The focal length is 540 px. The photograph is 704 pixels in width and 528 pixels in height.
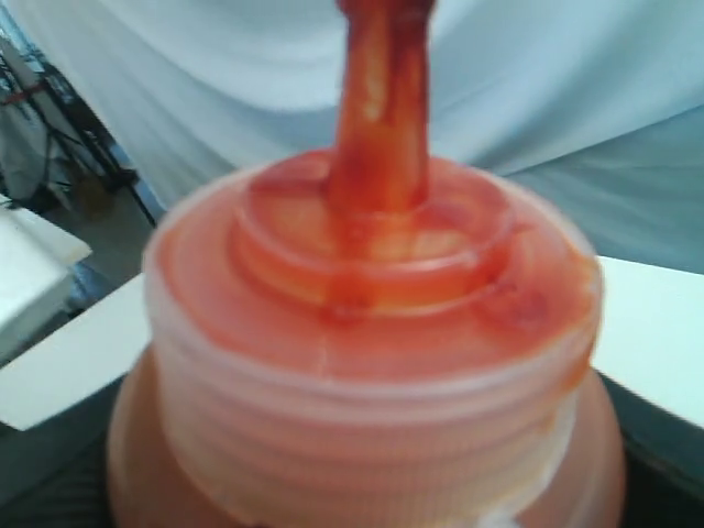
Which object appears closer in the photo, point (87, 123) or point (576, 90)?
point (576, 90)

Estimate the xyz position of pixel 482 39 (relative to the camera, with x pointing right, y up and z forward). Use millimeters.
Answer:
(241, 377, 1008)

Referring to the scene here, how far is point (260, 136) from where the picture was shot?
4.641 ft

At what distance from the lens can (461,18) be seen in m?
1.00

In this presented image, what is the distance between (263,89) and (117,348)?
73.8cm

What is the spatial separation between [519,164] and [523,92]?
0.17 m

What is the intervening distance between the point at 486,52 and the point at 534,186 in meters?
0.31

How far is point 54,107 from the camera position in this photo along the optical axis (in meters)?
2.72

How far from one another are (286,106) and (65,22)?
84.6 cm

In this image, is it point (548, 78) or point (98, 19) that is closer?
point (548, 78)

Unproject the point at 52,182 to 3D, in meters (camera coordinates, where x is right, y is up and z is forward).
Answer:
(-1.628, 0.331, 2.975)

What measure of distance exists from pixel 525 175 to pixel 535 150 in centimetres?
7.1

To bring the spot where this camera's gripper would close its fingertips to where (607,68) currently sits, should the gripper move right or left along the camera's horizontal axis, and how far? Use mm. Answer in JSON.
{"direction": "right", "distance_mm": 423}

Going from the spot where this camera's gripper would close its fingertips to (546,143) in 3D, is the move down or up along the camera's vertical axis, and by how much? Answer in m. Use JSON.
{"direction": "up", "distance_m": 0.229}

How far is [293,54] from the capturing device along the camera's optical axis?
1.16 meters

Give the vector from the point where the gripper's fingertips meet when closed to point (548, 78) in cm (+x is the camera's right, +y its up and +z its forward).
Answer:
(35.2, 32.9, 86.2)

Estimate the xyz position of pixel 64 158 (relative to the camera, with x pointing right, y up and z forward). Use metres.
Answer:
(-1.542, 0.450, 2.935)

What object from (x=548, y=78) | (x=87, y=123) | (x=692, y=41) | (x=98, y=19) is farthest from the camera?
(x=87, y=123)

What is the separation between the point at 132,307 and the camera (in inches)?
33.06

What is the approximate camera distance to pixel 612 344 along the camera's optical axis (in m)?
0.47

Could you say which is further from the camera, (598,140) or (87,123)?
(87,123)

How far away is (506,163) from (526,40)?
27.8cm

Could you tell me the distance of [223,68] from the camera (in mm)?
1311

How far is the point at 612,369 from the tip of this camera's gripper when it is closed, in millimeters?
400

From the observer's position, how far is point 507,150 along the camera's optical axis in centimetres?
113.9

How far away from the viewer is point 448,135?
1.21 meters

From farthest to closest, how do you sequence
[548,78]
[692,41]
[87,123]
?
[87,123]
[548,78]
[692,41]
